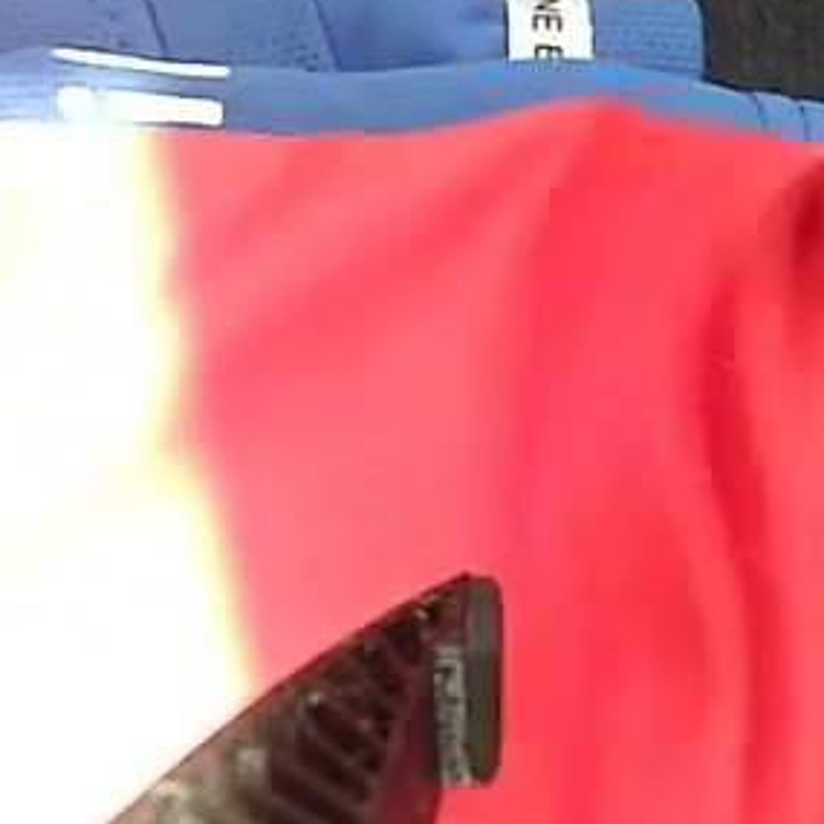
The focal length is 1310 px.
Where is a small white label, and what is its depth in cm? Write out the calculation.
Position in the image: (544, 15)
Edges: (507, 23), (591, 23)
Size in pixels = 591 - 507 = 84 px
Actual size ≈ 1.1 cm
Distance = focal length · actual size / size in pixels = 1310 · 1.1 / 84 = 17.2 cm
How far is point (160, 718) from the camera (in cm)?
13.6
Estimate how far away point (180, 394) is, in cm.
13.9
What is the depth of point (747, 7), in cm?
19.9
